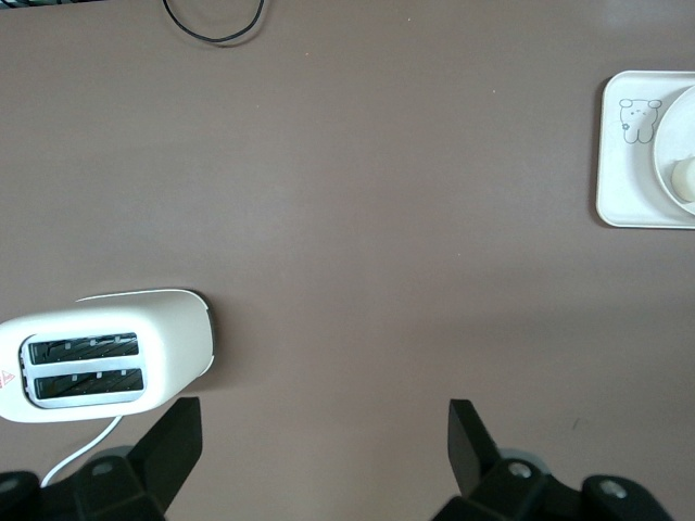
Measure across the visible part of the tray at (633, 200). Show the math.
Physical span ≈ 22.4 cm
Edges: (645, 71), (645, 227)
Apparent span = 227 - 71 = 156 px
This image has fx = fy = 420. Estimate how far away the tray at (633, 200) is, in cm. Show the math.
Distance = focal length * physical span / apparent span = 420 * 22.4 / 156 = 60.3 cm
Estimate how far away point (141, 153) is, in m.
0.622
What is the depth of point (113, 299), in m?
0.573
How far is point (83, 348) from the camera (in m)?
0.520
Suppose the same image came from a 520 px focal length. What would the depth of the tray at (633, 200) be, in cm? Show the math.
Distance = focal length * physical span / apparent span = 520 * 22.4 / 156 = 74.7 cm
